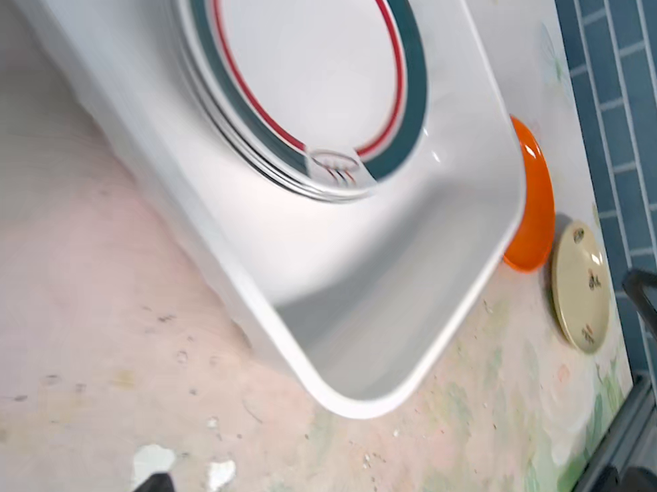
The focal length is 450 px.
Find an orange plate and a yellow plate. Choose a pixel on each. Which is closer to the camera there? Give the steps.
Orange plate: at (535, 236), depth: about 48.5 cm
Yellow plate: at (580, 267), depth: about 57.6 cm
Comparison: 48.5 < 57.6
Closer: orange plate
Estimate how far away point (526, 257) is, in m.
0.47
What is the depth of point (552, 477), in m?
0.47
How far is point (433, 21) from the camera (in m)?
0.33
